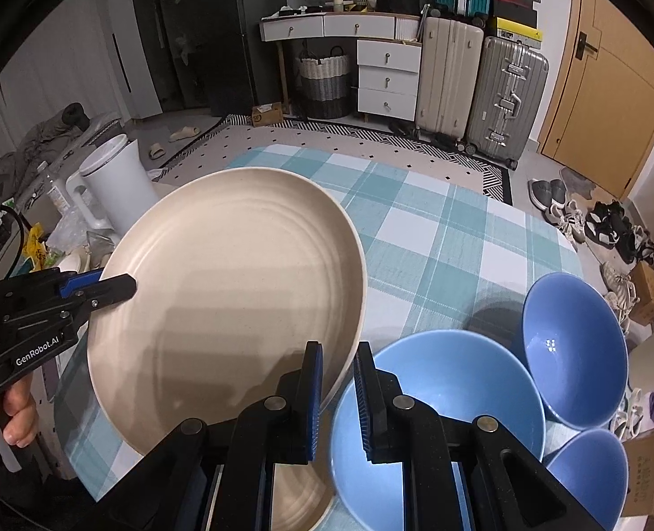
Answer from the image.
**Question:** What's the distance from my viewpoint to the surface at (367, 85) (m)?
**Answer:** 1.49

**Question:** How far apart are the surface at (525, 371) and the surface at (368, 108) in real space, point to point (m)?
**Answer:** 1.86

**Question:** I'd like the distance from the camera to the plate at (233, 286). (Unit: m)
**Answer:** 0.16

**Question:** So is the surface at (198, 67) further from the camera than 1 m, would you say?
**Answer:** yep

